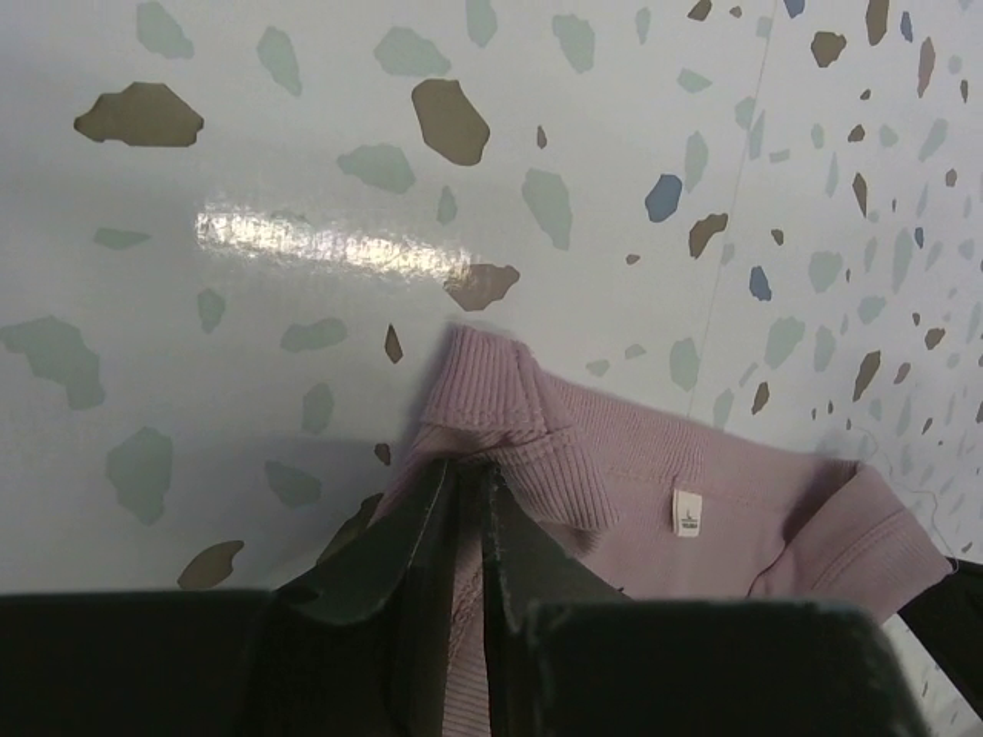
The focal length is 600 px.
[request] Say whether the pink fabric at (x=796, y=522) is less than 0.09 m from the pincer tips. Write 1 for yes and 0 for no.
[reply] 0
